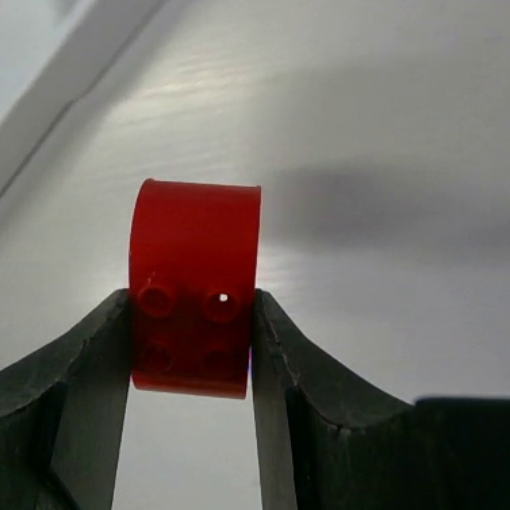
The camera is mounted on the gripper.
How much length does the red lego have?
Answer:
about 5.7cm
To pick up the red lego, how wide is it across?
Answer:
about 3.2cm
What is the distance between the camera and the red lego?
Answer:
about 13.5cm
